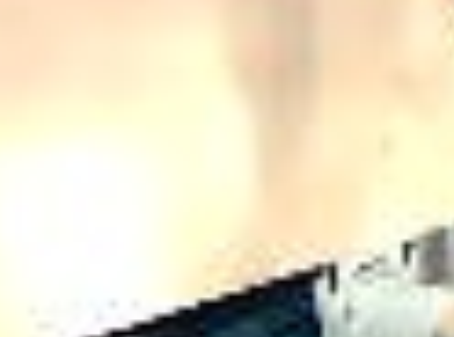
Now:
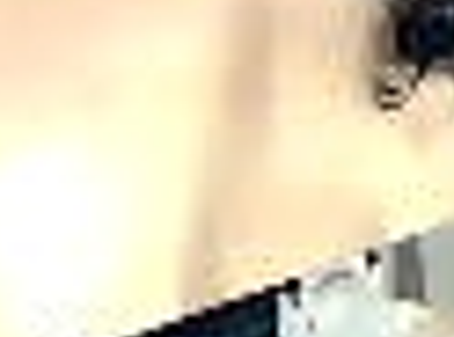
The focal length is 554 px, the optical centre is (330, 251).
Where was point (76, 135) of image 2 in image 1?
[125, 122]
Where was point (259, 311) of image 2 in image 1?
[297, 293]
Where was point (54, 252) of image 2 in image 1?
[103, 232]
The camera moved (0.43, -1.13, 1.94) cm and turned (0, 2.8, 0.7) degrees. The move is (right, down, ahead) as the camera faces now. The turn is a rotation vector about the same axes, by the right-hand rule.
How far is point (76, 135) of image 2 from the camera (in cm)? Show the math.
In image 1: (125, 122)
Lens distortion: too large to triangulate
Depth by eye ~ 32.9 cm
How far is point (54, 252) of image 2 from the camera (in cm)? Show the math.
In image 1: (103, 232)
Lens distortion: too large to triangulate
Depth by eye ~ 32.9 cm
